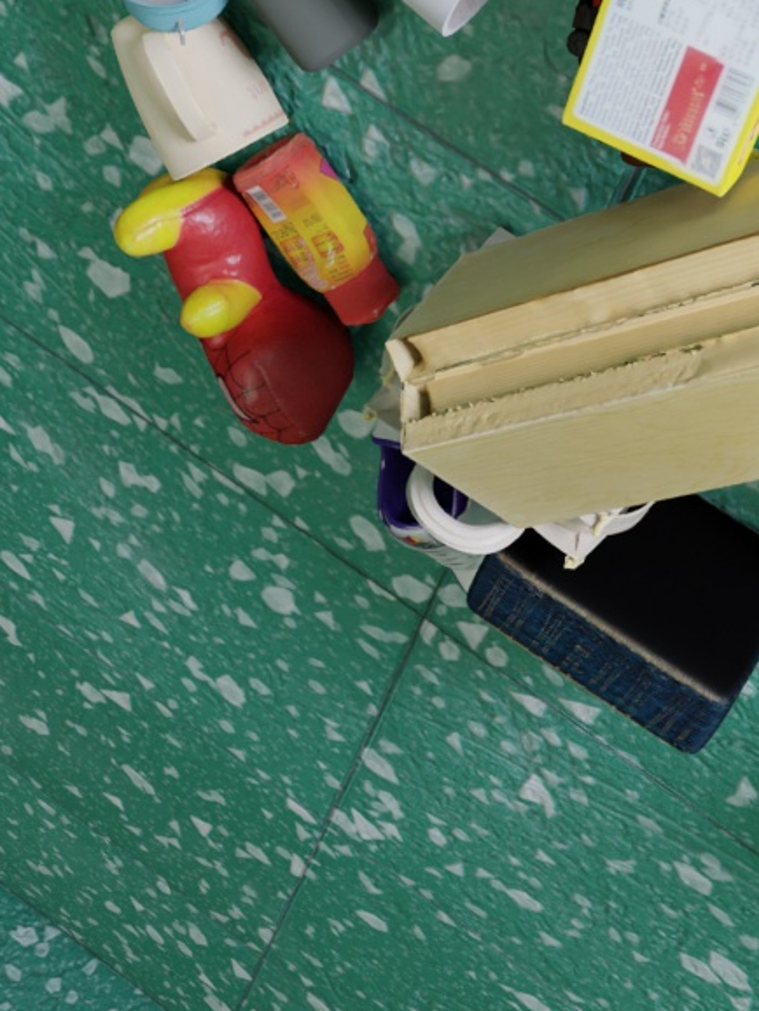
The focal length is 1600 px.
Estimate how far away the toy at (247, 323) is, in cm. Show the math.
Edges: (151, 181), (324, 429)
Physical size ≈ 21.5 cm
Size in the image = √((324 - 151)² + (429 - 181)²) = 302 px
Depth = focal length · physical size / size in the image = 1600 · 21.5 / 302 = 113.9 cm
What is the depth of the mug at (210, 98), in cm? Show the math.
Edges: (133, 17), (207, 167)
Physical size ≈ 10.7 cm
Size in the image = √((207 - 133)² + (167 - 17)²) = 167 px
Depth = focal length · physical size / size in the image = 1600 · 10.7 / 167 = 102.5 cm
